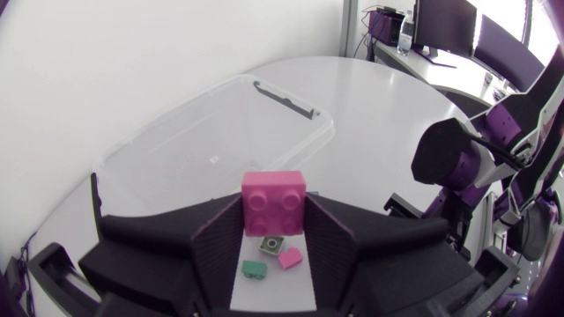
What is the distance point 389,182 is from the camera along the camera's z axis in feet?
1.15

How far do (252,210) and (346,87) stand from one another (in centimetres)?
62.5

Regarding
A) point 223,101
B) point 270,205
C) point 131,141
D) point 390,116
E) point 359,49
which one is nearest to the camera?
point 270,205

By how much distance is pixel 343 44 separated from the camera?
2.652 feet

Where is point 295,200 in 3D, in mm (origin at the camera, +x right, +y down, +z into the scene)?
(10, 27, 91)

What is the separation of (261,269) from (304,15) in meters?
1.01

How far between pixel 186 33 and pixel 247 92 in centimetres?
35.6

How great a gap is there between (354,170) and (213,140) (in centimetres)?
28.0

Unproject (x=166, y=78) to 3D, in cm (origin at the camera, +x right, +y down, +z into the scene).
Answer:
(-31.6, -19.1, 50.5)

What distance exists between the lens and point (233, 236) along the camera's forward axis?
0.247ft

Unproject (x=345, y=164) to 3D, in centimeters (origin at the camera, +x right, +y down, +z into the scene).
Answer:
(15.0, 4.3, 39.5)

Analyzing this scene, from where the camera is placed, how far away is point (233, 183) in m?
0.38

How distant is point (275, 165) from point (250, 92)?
7.06 inches

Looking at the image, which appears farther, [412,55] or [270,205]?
[412,55]

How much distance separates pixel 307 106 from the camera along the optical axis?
0.25 m

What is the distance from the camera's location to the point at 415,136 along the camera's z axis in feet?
1.44

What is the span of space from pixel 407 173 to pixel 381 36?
1.08 meters

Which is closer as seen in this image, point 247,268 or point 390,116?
point 247,268

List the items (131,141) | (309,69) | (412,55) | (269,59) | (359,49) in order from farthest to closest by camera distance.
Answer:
(359,49) > (412,55) > (269,59) > (309,69) > (131,141)

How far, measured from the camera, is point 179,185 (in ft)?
1.08

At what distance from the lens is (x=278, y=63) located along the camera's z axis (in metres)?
0.77

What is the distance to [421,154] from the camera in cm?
14.1
